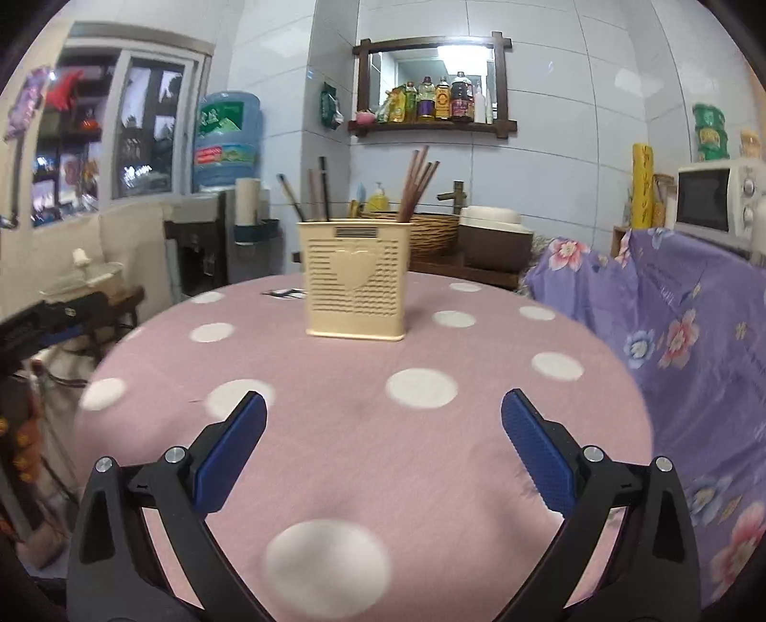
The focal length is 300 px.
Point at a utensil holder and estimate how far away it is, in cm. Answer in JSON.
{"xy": [355, 280], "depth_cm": 36.9}
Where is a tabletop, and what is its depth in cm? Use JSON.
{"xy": [469, 460], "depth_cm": 20.0}
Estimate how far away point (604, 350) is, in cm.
35.8
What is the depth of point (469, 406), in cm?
26.4
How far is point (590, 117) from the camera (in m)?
0.860
